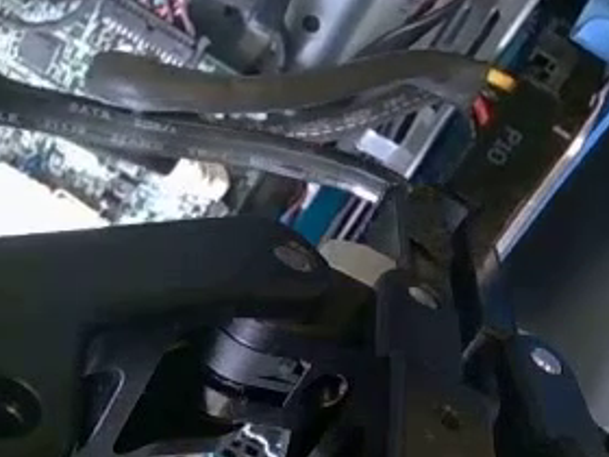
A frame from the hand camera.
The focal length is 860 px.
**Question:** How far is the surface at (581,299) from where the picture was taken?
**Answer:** 0.226 metres

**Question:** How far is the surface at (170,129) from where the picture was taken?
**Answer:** 0.147 metres

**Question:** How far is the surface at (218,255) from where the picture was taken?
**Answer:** 0.104 metres

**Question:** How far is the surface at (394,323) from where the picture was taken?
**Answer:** 0.107 metres

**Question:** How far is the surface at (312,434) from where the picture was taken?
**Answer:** 0.105 metres

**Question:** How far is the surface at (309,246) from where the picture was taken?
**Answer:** 0.115 metres

